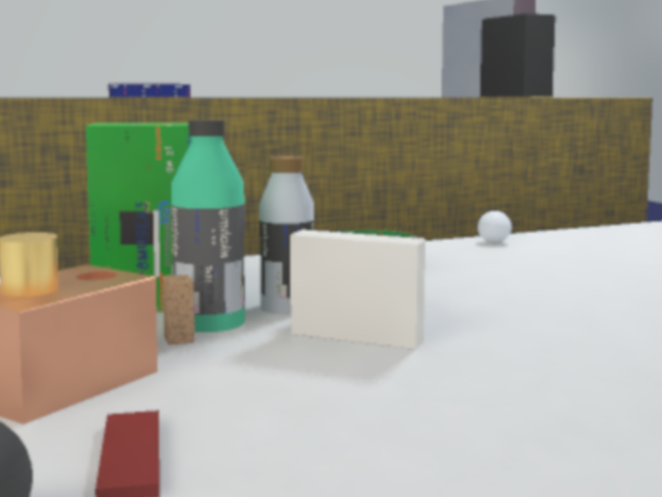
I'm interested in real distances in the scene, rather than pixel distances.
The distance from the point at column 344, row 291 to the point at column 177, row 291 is 130 millimeters.
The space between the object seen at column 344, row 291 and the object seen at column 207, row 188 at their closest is 50 millimeters.
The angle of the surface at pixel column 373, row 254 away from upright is 0°.
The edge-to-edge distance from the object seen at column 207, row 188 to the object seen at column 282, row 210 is 26 millimeters.
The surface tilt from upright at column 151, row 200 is 0°.
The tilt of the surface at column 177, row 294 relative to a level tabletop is 90°.
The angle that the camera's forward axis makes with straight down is 79°.
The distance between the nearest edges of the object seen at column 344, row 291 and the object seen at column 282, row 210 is 42 millimeters.
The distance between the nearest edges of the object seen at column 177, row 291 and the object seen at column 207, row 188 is 6 millimeters.
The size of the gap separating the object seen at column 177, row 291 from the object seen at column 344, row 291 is 79 millimeters.
